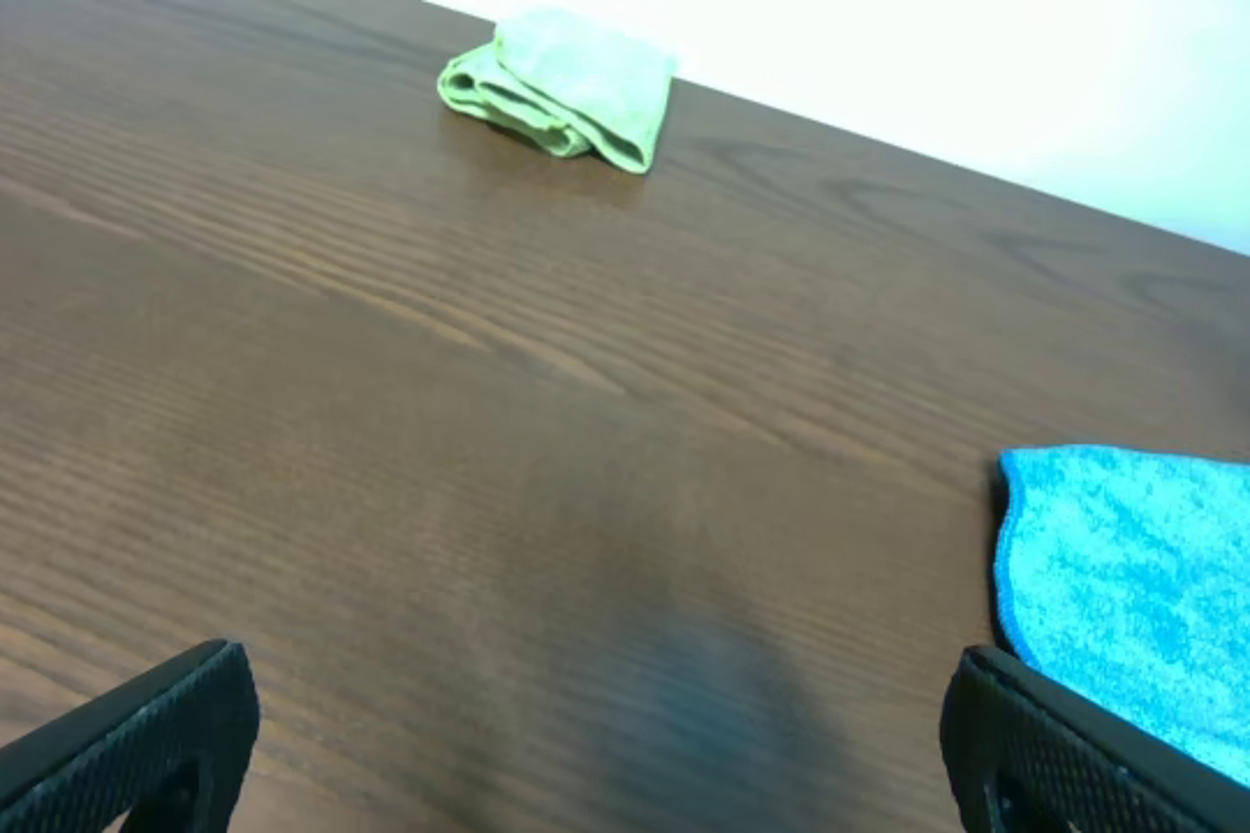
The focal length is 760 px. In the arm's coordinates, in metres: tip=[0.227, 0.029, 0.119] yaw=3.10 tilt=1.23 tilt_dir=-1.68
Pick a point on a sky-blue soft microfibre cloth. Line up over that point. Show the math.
Sky-blue soft microfibre cloth: at (1160, 558)
Going straight down, the gripper lands: below the picture
Error right in the picture ≈ 0.265 m
Error up in the picture ≈ 0.131 m
Picture right, in the arm's axes = (cos(yaw), sin(yaw)) = (cos(3.10), sin(3.10)) = (-0.999, 0.042)
Picture up, in the arm's axes = (-sin(yaw), cos(yaw)) = (-0.042, -0.999)
Move = error right · picture right + error up · picture up = 0.265 · (-0.999, 0.042) + 0.131 · (-0.042, -0.999) = (-0.270, -0.120) m
Goal = tip + move = (0.227, 0.029) + (-0.270, -0.120) = (-0.043, -0.091) m
Length of the move = √((-0.270)² + (-0.120)²) = 0.295 m
Lined up before moving (within 0.02 m)? 0.295 ≥ 0.02, so no
